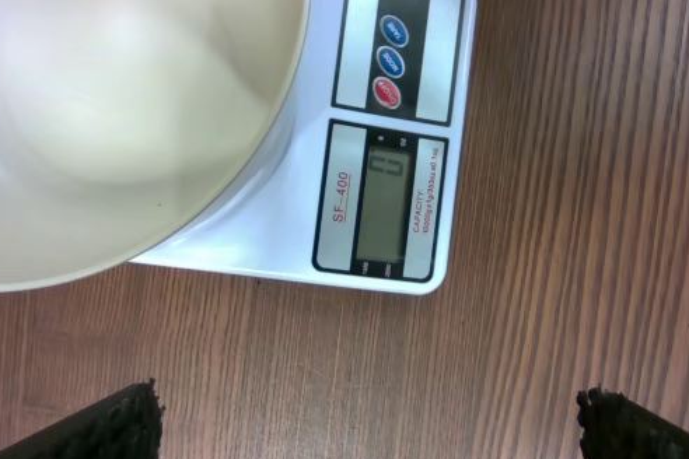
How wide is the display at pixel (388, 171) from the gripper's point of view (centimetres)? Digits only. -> 1.9
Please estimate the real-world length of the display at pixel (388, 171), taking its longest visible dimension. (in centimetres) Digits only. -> 5.0
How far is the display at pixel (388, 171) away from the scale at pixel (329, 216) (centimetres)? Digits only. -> 3.3
